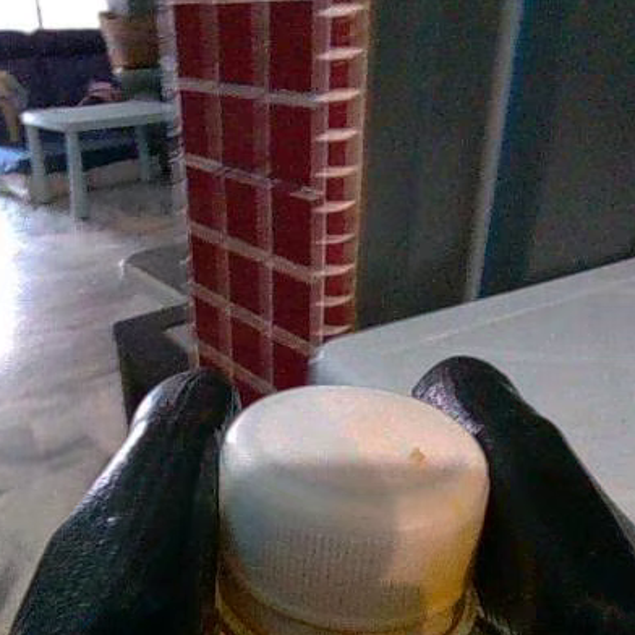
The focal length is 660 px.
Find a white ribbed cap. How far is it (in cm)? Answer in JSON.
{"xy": [353, 490], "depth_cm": 6.3}
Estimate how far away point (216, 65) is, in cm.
45.7
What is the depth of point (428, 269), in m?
0.488
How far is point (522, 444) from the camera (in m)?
0.071
